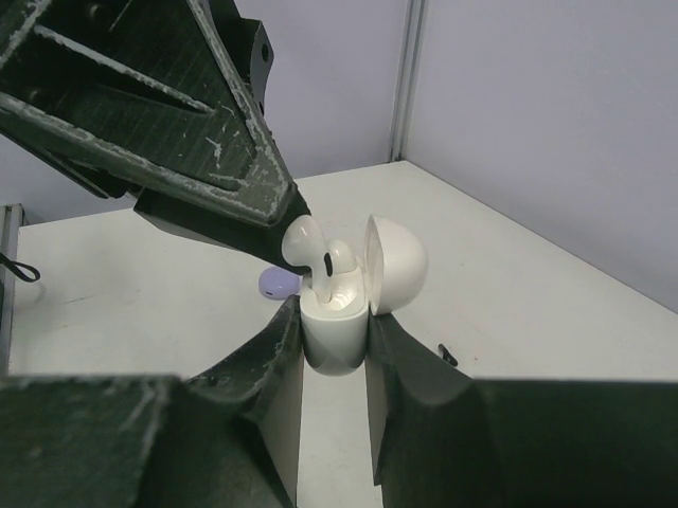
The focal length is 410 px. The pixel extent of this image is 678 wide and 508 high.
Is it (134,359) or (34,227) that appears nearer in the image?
(134,359)

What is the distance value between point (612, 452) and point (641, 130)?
2.111 ft

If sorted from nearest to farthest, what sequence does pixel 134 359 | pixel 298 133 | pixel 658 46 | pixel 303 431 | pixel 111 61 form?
1. pixel 111 61
2. pixel 303 431
3. pixel 134 359
4. pixel 658 46
5. pixel 298 133

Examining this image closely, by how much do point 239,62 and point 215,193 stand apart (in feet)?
0.305

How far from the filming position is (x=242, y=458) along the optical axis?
5.7 cm

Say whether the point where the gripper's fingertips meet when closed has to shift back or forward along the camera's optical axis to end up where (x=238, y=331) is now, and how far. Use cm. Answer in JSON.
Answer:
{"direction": "forward", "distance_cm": 28.9}

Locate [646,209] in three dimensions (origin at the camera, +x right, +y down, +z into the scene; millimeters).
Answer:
(409, -64, 545)

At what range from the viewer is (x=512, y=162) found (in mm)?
705

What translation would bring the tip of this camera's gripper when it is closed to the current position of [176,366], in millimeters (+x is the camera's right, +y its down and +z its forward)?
(-157, 88, 246)

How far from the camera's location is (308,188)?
0.745 meters

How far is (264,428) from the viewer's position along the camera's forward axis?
62 millimetres

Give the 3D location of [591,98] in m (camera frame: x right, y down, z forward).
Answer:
(0.350, -0.221, 0.569)

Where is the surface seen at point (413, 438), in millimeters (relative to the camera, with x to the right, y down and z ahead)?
(10, 25, 56)

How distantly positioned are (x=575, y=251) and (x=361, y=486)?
1.706 ft

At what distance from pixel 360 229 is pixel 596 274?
344 millimetres

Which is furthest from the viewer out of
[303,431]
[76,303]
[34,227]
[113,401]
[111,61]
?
[34,227]

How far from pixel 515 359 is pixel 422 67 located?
63.3cm

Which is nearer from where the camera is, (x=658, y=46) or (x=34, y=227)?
(x=658, y=46)

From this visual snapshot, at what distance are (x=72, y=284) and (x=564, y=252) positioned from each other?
67.2 cm

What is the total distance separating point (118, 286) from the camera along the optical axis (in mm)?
485

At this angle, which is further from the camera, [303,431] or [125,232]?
[125,232]

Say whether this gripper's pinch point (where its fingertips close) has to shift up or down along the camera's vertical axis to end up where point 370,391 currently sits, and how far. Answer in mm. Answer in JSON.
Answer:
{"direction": "down", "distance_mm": 22}

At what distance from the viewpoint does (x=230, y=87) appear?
11.0 cm

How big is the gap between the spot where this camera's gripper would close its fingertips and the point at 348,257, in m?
0.023

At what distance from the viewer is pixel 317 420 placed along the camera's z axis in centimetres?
35.8

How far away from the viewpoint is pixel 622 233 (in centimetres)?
57.9

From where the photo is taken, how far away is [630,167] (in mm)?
549
